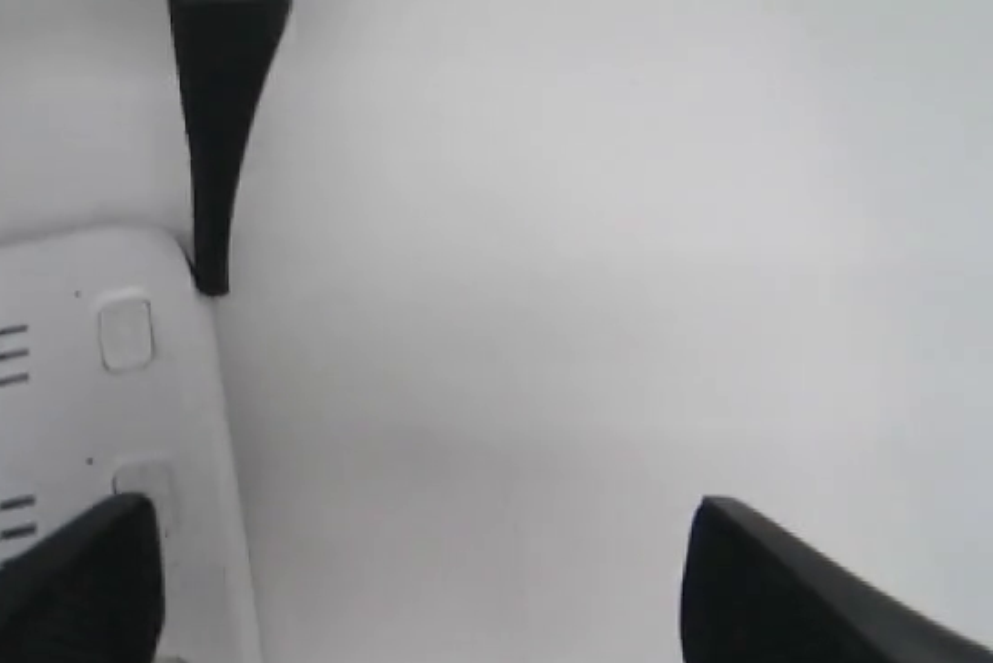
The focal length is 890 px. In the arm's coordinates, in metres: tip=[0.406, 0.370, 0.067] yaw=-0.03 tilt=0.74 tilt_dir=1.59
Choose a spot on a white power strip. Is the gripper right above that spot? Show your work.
White power strip: pixel (55, 384)
Going straight down, the gripper lands at: (426, 644)
Offset right in the picture ~ -0.083 m
Offset up in the picture ~ 0.054 m
Picture right, in the arm's axes = (cos(yaw), sin(yaw)) = (cos(-0.03), sin(-0.03)) = (1.000, -0.030)
Picture up, in the arm's axes = (-sin(yaw), cos(yaw)) = (0.030, 1.000)
Move = offset right * picture right + offset up * picture up = -0.083 * (1.000, -0.030) + 0.054 * (0.030, 1.000) = (-0.081, 0.056) m
Goal = tip + move = (0.406, 0.370) + (-0.081, 0.056) = (0.325, 0.426) m
Distance to move = sqrt((-0.081)**2 + 0.056**2) = 0.098 m
Lined up (within 0.02 m)? 0.098 >= 0.02, so no
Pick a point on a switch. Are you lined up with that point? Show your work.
Switch: pixel (124, 320)
Going straight down, the gripper lands at: (426, 644)
Offset right in the picture ~ -0.070 m
Offset up in the picture ~ 0.070 m
Picture right, in the arm's axes = (cos(yaw), sin(yaw)) = (cos(-0.03), sin(-0.03)) = (1.000, -0.030)
Picture up, in the arm's axes = (-sin(yaw), cos(yaw)) = (0.030, 1.000)
Move = offset right * picture right + offset up * picture up = -0.070 * (1.000, -0.030) + 0.070 * (0.030, 1.000) = (-0.068, 0.072) m
Goal = tip + move = (0.406, 0.370) + (-0.068, 0.072) = (0.338, 0.442) m
Distance to move = sqrt((-0.068)**2 + 0.072**2) = 0.099 m
Lined up (within 0.02 m)? 0.099 >= 0.02, so no
